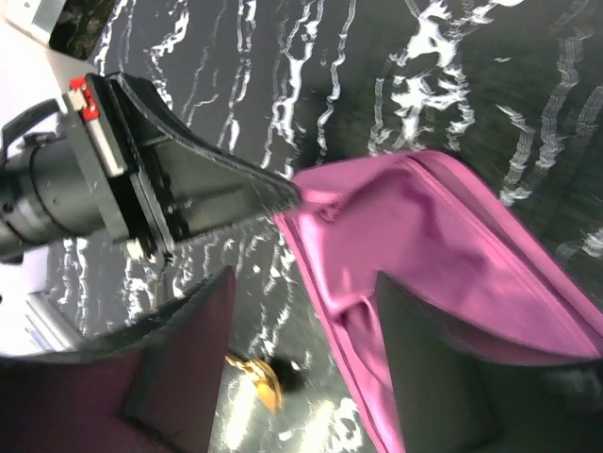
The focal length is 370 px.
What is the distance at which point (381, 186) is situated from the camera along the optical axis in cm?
23.8

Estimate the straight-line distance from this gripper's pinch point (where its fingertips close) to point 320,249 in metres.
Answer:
0.097

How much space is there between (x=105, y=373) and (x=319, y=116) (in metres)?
0.250

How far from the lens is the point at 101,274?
49.5 cm

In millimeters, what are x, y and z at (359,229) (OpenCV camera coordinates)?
(36, -1, 243)

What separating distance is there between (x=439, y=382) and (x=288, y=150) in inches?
9.59

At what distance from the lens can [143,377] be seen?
0.069 metres

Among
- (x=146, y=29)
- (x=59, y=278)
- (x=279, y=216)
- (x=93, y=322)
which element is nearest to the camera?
(x=279, y=216)

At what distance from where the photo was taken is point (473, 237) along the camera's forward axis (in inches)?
8.68

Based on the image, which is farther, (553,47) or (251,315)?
(251,315)

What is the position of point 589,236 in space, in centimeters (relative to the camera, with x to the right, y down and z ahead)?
(15.1, 0.3, 19.4)

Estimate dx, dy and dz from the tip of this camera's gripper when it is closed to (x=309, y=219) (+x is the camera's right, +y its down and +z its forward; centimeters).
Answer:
(0.5, -2.7, 9.8)

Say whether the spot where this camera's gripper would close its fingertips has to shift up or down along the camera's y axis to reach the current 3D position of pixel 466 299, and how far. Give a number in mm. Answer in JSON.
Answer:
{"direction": "down", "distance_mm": 23}

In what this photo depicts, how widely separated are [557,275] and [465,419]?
177 mm

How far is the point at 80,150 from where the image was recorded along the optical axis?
185 mm

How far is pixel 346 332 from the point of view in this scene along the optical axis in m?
0.281

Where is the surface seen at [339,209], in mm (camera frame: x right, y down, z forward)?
(22, -14, 240)

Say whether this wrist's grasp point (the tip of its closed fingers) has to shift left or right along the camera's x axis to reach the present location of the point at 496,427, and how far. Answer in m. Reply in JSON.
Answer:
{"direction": "right", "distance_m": 0.033}

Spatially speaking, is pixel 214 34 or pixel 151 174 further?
pixel 214 34

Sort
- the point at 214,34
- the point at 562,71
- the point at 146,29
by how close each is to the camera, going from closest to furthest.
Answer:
1. the point at 562,71
2. the point at 214,34
3. the point at 146,29

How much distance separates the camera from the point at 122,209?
0.640 ft

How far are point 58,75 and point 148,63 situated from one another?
22.2cm

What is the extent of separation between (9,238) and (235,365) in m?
0.221

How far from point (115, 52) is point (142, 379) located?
0.462 m

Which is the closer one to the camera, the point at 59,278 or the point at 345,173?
the point at 345,173

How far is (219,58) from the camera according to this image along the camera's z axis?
0.330 meters

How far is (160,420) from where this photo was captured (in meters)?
0.077
